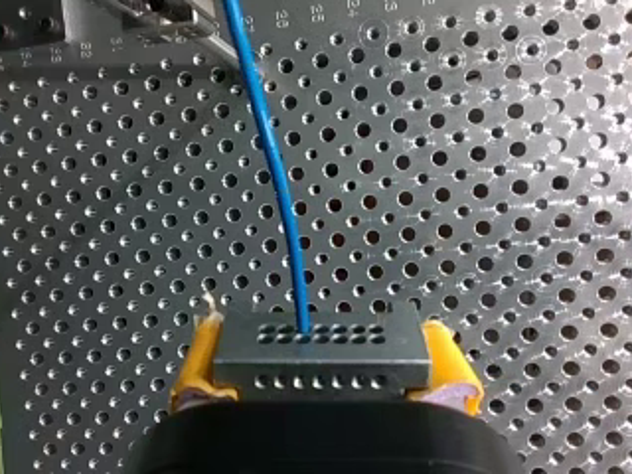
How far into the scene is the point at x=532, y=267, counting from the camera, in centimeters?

Depth: 32.3 cm.

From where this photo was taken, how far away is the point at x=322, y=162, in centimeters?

Maybe 33.8 cm.

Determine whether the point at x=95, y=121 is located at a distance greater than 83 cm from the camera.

no

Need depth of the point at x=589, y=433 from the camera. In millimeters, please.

325 mm or so.

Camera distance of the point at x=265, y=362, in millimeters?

109 mm from the camera.

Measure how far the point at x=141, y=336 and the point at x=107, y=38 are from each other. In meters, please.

roughly 0.180 m

